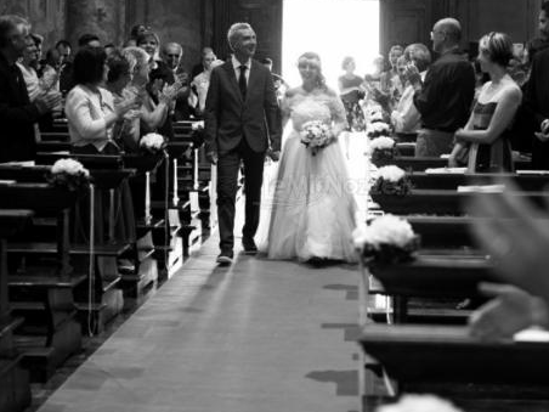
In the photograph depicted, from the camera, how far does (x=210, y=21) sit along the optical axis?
26747mm

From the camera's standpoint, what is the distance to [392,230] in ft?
16.9

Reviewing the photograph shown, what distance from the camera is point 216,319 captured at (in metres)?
9.25

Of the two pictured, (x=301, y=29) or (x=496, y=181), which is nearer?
(x=496, y=181)

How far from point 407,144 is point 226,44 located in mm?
13853

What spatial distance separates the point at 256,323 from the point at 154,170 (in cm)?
300

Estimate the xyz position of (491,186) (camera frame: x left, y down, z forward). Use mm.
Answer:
(-1234, -110, 7704)

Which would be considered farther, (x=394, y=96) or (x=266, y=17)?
(x=266, y=17)

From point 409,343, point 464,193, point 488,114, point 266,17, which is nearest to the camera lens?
point 409,343

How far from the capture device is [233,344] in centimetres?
839

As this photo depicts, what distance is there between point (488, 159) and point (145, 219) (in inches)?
129

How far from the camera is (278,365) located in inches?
308

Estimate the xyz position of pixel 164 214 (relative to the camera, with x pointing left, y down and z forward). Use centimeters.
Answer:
(92, 7, 1150)

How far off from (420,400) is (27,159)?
7240 millimetres

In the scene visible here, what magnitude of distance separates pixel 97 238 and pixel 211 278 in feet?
6.33

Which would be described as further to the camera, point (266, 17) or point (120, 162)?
point (266, 17)

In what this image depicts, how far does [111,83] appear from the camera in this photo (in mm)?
10609

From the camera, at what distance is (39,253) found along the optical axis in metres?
8.41

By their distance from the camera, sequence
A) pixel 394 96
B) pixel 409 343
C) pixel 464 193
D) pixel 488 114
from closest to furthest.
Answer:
pixel 409 343, pixel 464 193, pixel 488 114, pixel 394 96

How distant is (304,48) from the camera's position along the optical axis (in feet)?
90.1

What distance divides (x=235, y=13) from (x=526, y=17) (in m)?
5.79

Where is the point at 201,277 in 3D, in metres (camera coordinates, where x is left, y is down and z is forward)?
(0.59, 0.58, 11.06)

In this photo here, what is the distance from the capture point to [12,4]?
1655cm
